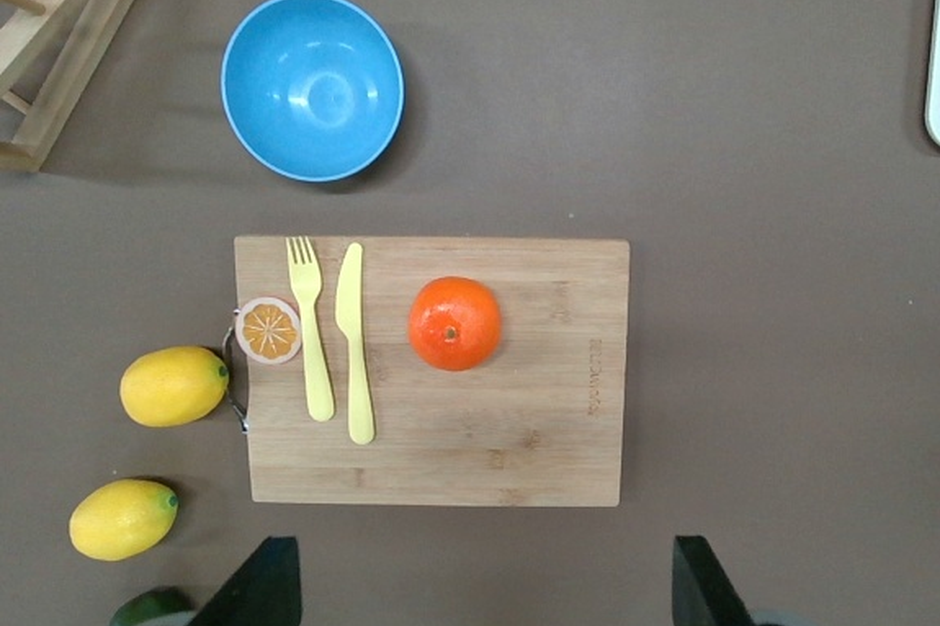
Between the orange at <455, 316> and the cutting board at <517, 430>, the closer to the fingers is the orange.
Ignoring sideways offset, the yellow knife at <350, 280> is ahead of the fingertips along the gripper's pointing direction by 36.9 cm.
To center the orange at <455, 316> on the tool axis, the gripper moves 4.5 cm to the left and 3.0 cm up.
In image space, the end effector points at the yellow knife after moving up.
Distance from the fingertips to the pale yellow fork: 40.8 cm.
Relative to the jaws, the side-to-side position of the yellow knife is 13.8 cm to the left.
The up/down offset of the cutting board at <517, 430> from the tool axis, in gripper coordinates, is 7.6 cm down.
